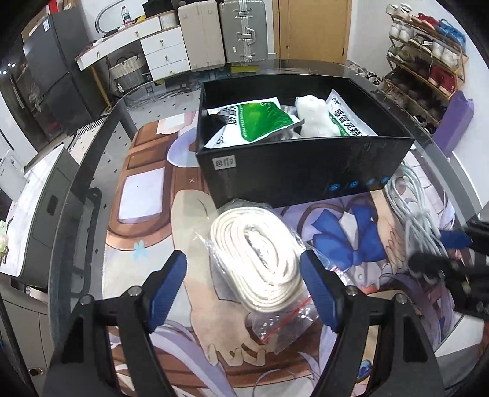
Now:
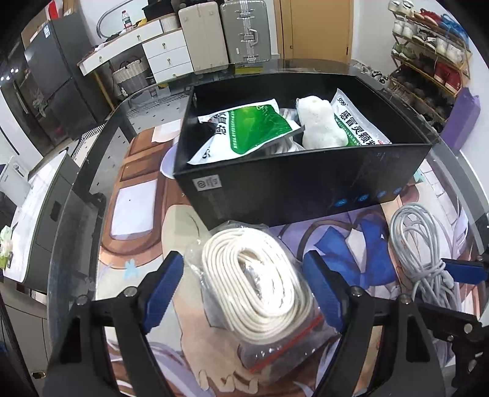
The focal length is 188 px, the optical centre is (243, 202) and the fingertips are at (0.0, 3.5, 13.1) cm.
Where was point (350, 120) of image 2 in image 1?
[342, 117]
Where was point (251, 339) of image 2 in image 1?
[259, 308]
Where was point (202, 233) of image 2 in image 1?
[210, 213]
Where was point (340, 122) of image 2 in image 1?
[334, 118]
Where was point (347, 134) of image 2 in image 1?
[340, 129]
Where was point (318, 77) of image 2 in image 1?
[315, 78]
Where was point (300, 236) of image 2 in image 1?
[298, 217]
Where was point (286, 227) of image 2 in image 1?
[286, 209]
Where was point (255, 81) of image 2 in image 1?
[258, 81]
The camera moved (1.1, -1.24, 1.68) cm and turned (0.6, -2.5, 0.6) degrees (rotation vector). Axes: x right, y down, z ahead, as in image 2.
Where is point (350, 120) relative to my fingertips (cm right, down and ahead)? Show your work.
Match in image 1: (342, 117)
Lens distortion: too large to triangulate
Depth: about 14.1 cm
Right of the camera: about 9.8 cm
Down from the camera: about -7.6 cm
Offset = (right, down, depth) - fingertips = (9.8, -7.6, 14.1) - (0.0, 3.5, 13.1) = (9.8, -11.1, 1.0) cm
If I closed now, would that point be between the fingertips? no
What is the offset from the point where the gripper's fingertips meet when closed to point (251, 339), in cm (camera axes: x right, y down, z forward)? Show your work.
Match in image 1: (259, 308)
Lens distortion: too large to triangulate
Depth: about 9.1 cm
Right of the camera: about 0.5 cm
Down from the camera: about 8.1 cm
Offset = (right, down, depth) - fingertips = (0.5, 8.1, 9.1) - (0.0, 3.5, 13.1) = (0.5, 4.6, -4.0) cm
If I closed now, would that point be between the fingertips? no
